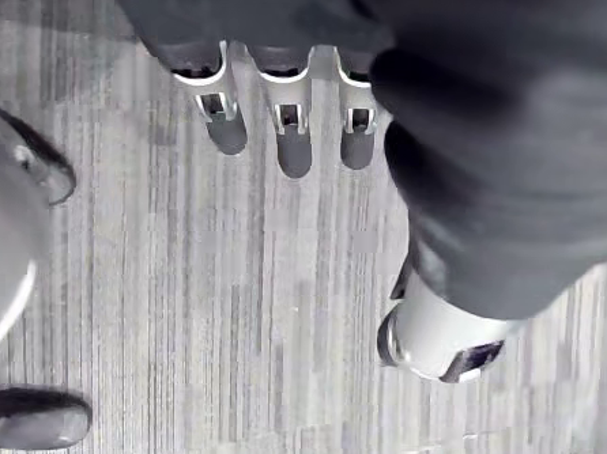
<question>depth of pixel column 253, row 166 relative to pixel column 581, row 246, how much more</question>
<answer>525 mm</answer>
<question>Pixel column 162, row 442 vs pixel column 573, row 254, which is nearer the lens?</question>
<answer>pixel column 573, row 254</answer>
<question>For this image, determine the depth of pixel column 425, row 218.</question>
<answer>67 mm</answer>
